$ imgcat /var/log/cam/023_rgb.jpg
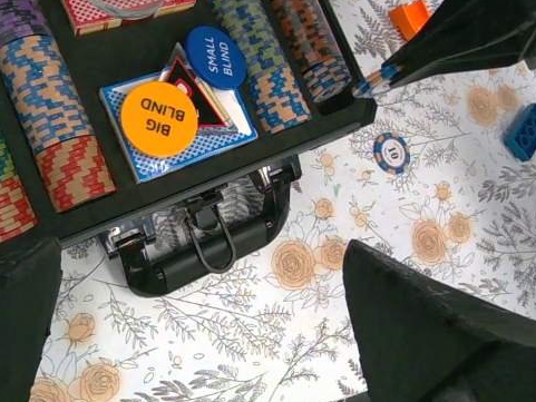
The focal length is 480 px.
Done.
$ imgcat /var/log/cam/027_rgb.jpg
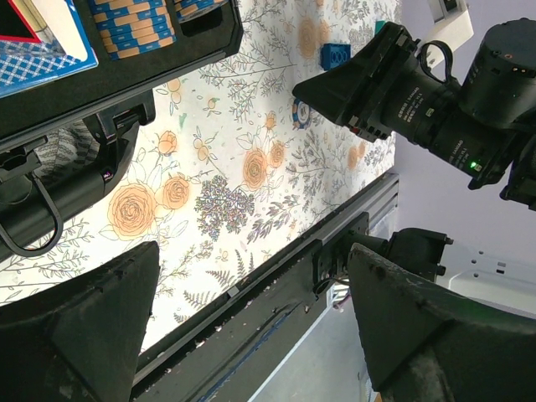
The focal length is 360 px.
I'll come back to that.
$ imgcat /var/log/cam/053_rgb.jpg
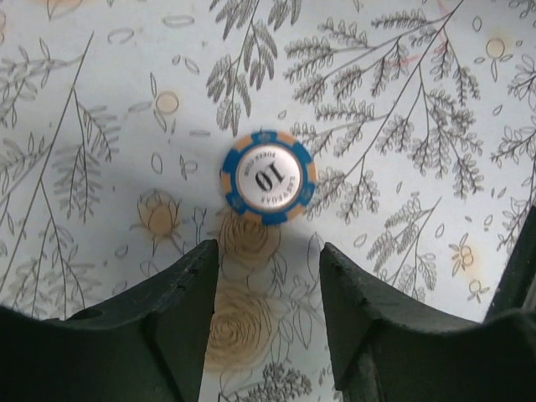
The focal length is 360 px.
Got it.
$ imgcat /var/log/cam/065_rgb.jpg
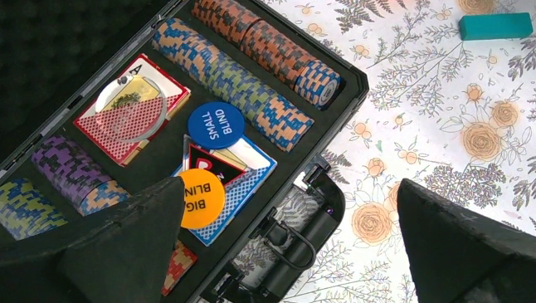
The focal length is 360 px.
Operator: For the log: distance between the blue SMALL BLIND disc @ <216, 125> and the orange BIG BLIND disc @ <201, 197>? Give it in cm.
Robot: roughly 6.4 cm
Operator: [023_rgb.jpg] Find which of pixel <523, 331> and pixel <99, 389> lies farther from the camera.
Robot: pixel <99, 389>
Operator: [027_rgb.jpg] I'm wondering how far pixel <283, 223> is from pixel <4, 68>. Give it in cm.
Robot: roughly 33.3 cm
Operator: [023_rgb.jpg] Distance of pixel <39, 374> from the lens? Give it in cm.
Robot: roughly 30.0 cm
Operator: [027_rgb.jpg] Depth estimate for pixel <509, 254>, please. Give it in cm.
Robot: roughly 75.1 cm
